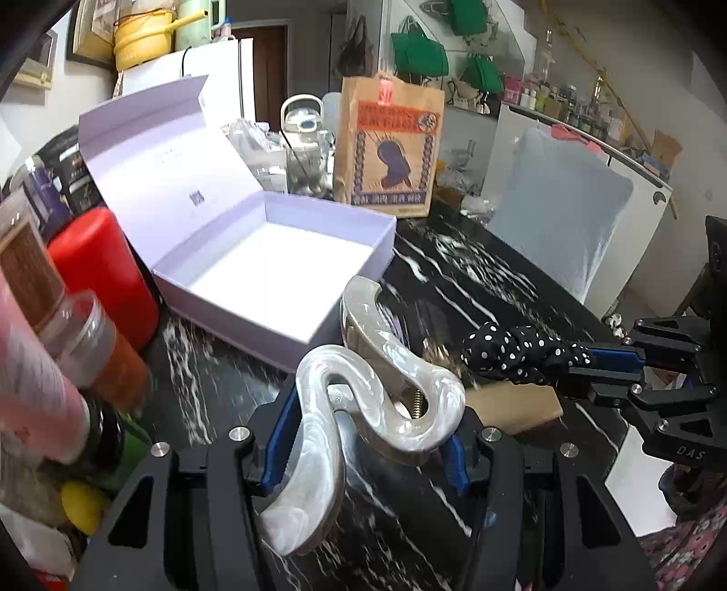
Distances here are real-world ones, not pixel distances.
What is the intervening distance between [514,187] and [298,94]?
331.9 cm

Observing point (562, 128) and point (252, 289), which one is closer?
point (252, 289)

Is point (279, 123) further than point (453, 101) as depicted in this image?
Yes

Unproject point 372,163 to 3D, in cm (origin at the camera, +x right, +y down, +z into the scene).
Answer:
(1.6, -21.7, 38.0)

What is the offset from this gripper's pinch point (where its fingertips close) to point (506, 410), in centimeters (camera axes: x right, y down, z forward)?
(11.3, 4.6, 5.7)

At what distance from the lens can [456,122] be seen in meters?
1.910

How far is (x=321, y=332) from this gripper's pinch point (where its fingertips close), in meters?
0.099

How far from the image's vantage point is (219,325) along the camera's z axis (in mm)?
251

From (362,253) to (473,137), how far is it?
2.205 metres

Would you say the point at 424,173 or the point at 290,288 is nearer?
the point at 290,288

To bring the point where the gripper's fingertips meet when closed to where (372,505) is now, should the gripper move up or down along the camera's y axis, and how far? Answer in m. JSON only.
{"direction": "down", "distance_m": 0.112}

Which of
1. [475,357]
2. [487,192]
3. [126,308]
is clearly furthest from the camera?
[487,192]

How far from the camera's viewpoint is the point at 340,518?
161 millimetres

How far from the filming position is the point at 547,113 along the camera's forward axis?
1.060 m

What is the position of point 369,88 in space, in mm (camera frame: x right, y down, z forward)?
(9, -297, 294)

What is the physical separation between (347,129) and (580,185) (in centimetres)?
79.1

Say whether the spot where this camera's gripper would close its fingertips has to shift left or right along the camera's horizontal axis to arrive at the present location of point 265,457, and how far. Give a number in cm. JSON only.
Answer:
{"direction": "left", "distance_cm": 2.8}

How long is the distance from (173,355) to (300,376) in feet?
0.772

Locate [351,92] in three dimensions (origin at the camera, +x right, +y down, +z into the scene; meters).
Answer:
(-0.015, -0.298, 0.302)

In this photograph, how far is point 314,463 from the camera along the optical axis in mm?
76

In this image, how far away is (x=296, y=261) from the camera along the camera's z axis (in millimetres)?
359

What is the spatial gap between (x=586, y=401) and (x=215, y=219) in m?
0.514

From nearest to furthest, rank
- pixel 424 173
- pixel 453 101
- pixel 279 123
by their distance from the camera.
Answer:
pixel 424 173, pixel 453 101, pixel 279 123

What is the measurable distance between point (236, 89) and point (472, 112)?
6.293 ft

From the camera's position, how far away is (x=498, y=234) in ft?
2.868

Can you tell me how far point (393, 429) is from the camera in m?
0.087

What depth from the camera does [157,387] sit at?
0.218 metres
